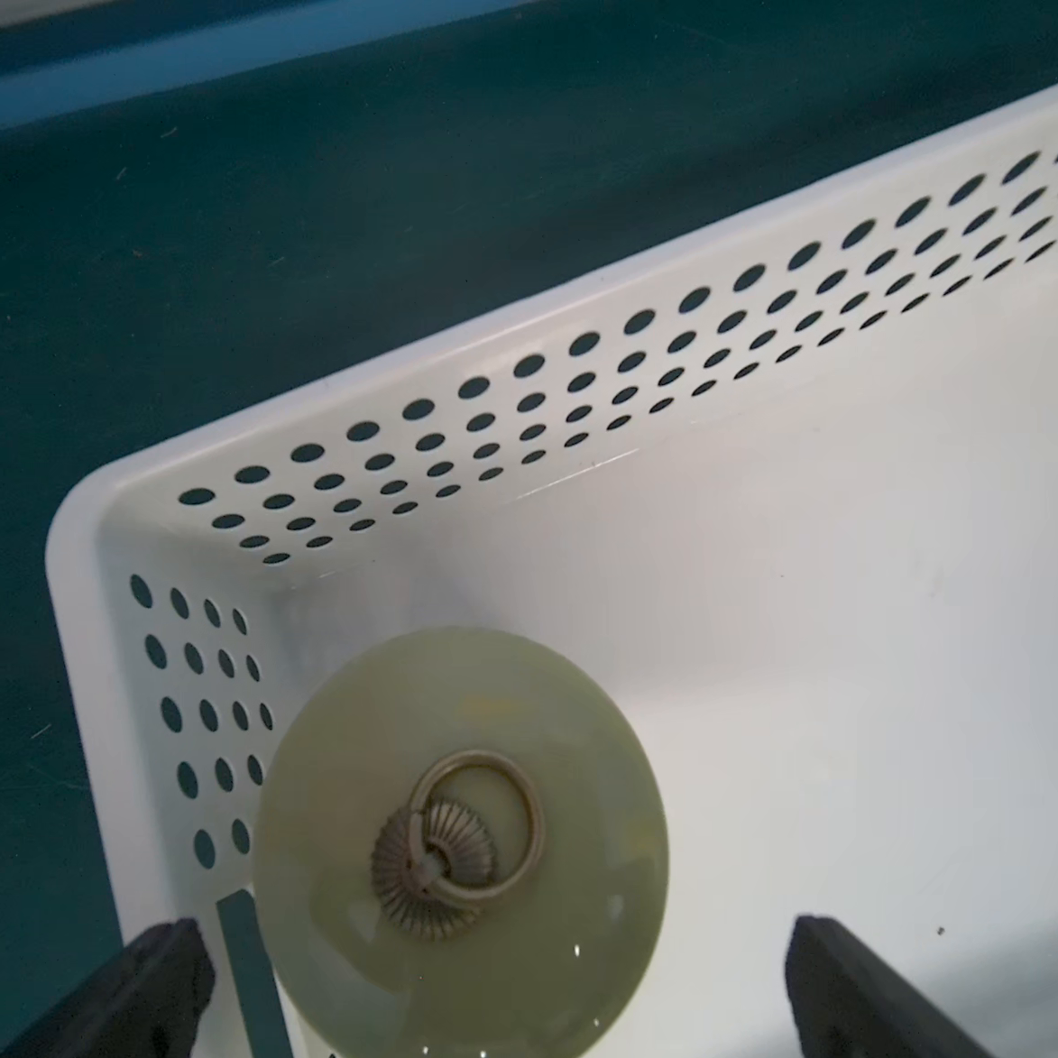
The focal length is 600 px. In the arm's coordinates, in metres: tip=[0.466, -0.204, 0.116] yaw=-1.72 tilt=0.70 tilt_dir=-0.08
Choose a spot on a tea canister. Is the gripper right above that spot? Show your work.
Tea canister: at (461, 842)
Going straight down, the gripper lands at: (501, 919)
Error right in the image ~ -0.007 m
Error up in the image ~ 0.011 m
Image right, in the arm's axes = (cos(yaw), sin(yaw)) = (cos(-1.72), sin(-1.72)) = (-0.149, -0.989)
Image up, in the arm's axes = (-sin(yaw), cos(yaw)) = (0.989, -0.149)
Move = error right * image right + error up * image up = -0.007 * (-0.149, -0.989) + 0.011 * (0.989, -0.149) = (0.012, 0.005) m
New position = tip + move = (0.466, -0.204) + (0.012, 0.005) = (0.478, -0.199) m
Distance to move = sqrt(0.012**2 + 0.005**2) = 0.013 m
Lined up (within 0.02 m)? 0.013 < 0.02, so yes
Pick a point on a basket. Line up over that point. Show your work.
Basket: at (583, 373)
Going straight down, the gripper lands at: (501, 919)
Error right in the image ~ 0.020 m
Error up in the image ~ 0.115 m
Image right, in the arm's axes = (cos(yaw), sin(yaw)) = (cos(-1.72), sin(-1.72)) = (-0.149, -0.989)
Image up, in the arm's axes = (-sin(yaw), cos(yaw)) = (0.989, -0.149)
Move = error right * image right + error up * image up = 0.020 * (-0.149, -0.989) + 0.115 * (0.989, -0.149) = (0.111, -0.037) m
New position = tip + move = (0.466, -0.204) + (0.111, -0.037) = (0.577, -0.241) m
Distance to move = sqrt(0.111**2 + (-0.037)**2) = 0.117 m
Lined up already (within 0.02 m)? 0.117 >= 0.02, so no
